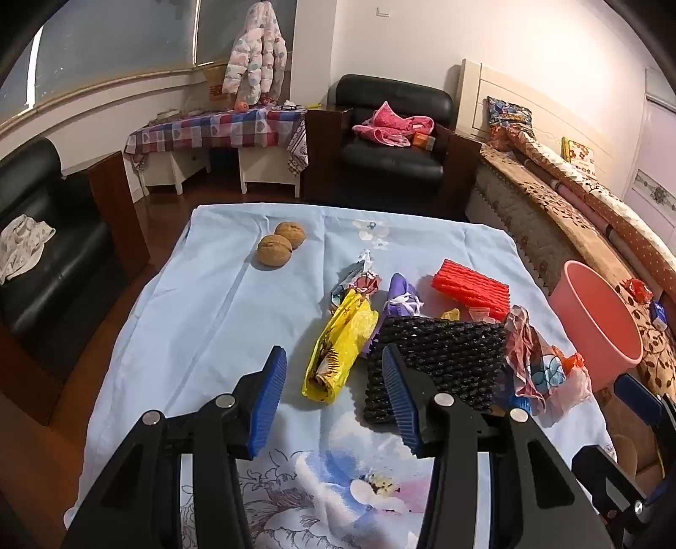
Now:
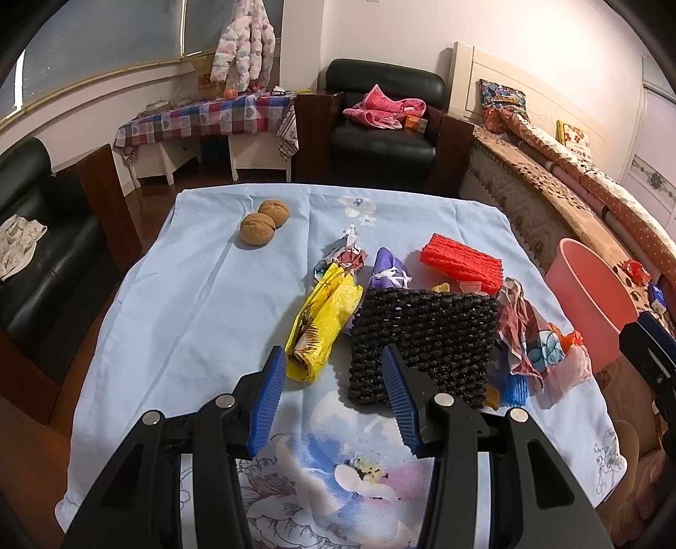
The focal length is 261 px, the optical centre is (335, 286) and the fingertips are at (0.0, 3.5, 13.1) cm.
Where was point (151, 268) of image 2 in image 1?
[169, 284]
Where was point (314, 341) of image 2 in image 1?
[335, 365]
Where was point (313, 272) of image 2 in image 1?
[330, 296]
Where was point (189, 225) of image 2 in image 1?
[205, 242]
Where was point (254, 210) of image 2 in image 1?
[270, 231]
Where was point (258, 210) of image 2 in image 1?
[275, 231]
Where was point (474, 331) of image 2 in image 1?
[483, 357]
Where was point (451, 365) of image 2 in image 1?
[461, 388]
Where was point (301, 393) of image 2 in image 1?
[319, 413]
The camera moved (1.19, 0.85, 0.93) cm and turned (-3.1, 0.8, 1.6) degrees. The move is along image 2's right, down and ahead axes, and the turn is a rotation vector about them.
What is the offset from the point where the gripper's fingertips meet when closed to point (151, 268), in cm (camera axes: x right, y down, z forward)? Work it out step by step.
Match in image 1: (169, 284)
Lens distortion: too large to triangulate
Estimated depth ~ 21.5 cm
Right of the camera ~ -18.5 cm
Down from the camera ~ -1.8 cm
Offset = (right, down, depth) - fingertips = (-18.5, -1.8, 21.5) - (0.0, 3.5, 13.1) = (-18.5, -5.3, 8.4) cm
Would the fingertips close on that exact spot? no
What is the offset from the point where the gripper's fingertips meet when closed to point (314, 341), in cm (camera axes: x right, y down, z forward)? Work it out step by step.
Match in image 1: (335, 365)
Lens distortion: small
Without the rotation = (335, 365) rotated by (3.1, -0.8, -1.6) degrees = (333, 350)
Disparity in x = 333 - 314 = 19 px
Pixels from centre = 333 - 335 = -2 px
Depth = (focal length * move right - pixels from centre * move ahead) / disparity = (261 * 1.19 - (-2) * 0.93) / 19 = (310.59 - (-1.86)) / 19 = 312.45 / 19 = 16.4 cm
Right of the camera = (x - centre x) * depth / focal length = (314 - 335) * 16.4 / 261 = -1.3 cm
Down from the camera = (y - centre y) * depth / focal length = (341 - 286) * 16.4 / 261 = 3.5 cm
Offset = (right, down, depth) - fingertips = (-1.3, 3.5, 16.4) - (0.0, 3.5, 13.1) = (-1.3, 0.0, 3.3) cm
Would the fingertips close on that exact spot? no
